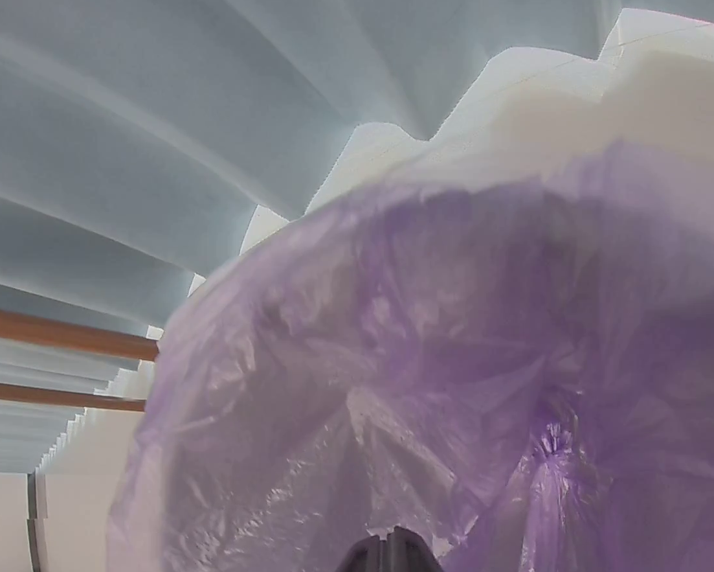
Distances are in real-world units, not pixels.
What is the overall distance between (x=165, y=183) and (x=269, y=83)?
0.187 m

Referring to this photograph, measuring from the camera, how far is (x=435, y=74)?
0.345 metres

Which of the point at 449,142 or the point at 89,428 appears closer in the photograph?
the point at 449,142

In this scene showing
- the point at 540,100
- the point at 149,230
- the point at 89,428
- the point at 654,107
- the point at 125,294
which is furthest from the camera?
the point at 89,428

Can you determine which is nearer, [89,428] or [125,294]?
[125,294]

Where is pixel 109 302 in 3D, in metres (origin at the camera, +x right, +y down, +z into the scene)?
(-0.437, 0.008, 0.531)

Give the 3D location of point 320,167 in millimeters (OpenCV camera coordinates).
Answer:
(-49, -156, 446)

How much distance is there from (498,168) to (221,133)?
11.79 inches

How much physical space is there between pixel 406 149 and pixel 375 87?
0.365ft

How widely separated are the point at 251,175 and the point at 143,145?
157 mm

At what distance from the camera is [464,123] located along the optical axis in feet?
1.339

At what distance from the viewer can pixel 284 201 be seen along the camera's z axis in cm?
43.6

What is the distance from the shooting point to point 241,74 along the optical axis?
0.341 metres

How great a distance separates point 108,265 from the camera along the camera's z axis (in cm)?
50.6

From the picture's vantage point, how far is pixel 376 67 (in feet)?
1.014

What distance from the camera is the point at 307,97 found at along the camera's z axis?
398 mm

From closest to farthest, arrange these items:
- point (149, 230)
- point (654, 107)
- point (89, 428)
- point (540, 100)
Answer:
point (654, 107), point (540, 100), point (149, 230), point (89, 428)

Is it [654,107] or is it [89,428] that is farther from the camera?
[89,428]

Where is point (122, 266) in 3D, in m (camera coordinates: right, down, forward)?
(-0.399, -0.051, 0.523)

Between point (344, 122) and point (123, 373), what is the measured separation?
2.597 ft

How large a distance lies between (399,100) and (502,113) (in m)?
0.136

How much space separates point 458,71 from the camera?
0.360 metres

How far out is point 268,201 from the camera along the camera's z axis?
17.03 inches
